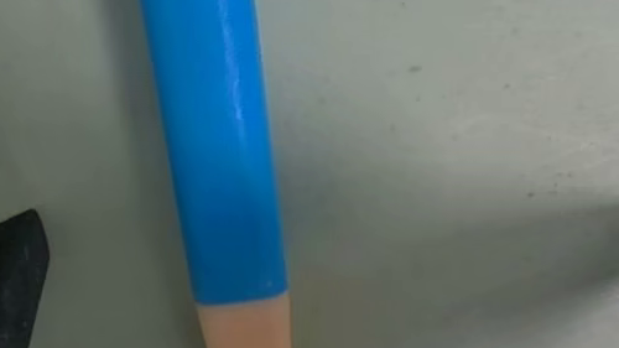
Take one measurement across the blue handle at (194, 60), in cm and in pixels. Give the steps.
Physical size ≈ 1.4 cm
Opposite edges: (153, 67), (259, 50)
Size in the image = sqrt((259 - 153)^2 + (67 - 50)^2) = 107 px
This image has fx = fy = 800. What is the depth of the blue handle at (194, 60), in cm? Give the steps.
Distance = focal length * physical size / size in the image = 800 * 1.4 / 107 = 10.5 cm
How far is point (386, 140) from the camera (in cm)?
12.2
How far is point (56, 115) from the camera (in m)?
0.119
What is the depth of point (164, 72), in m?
0.102
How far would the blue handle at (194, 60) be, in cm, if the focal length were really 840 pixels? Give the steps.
Distance = focal length * physical size / size in the image = 840 * 1.4 / 107 = 11.0 cm
